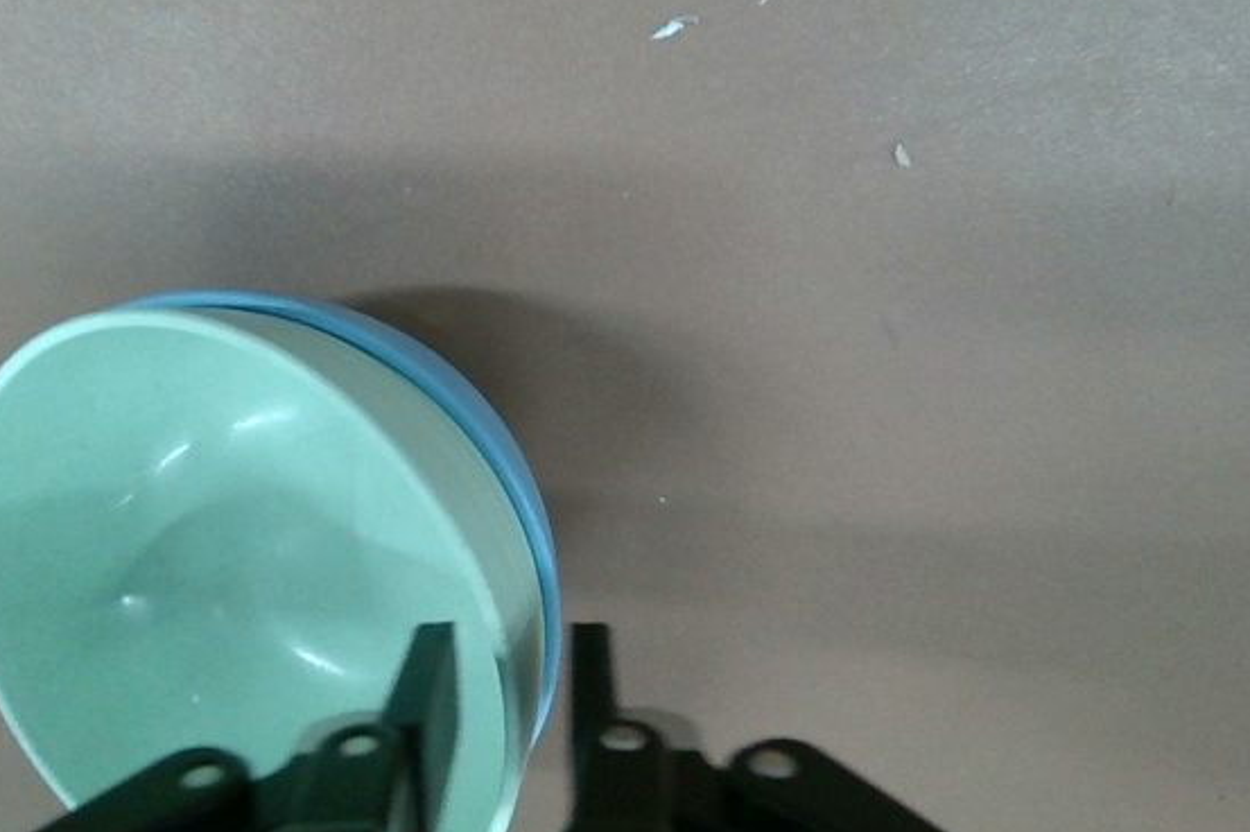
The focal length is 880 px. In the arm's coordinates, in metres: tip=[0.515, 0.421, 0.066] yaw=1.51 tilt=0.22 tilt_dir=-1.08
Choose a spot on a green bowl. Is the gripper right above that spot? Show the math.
Green bowl: at (213, 514)
Where the gripper would land: (510, 672)
Gap right in the picture ≈ -0.088 m
Gap up in the picture ≈ 0.007 m
Picture right, in the arm's axes = (cos(yaw), sin(yaw)) = (cos(1.51), sin(1.51)) = (0.061, 0.998)
Picture up, in the arm's axes = (-sin(yaw), cos(yaw)) = (-0.998, 0.061)
Move = gap right × picture right + gap up × picture up = -0.088 × (0.061, 0.998) + 0.007 × (-0.998, 0.061) = (-0.012, -0.087) m
Goal = tip + move = (0.515, 0.421) + (-0.012, -0.087) = (0.503, 0.334) m
Length of the move = √((-0.012)² + (-0.087)²) = 0.088 m
Lined up (within 0.02 m)? 0.088 ≥ 0.02, so no
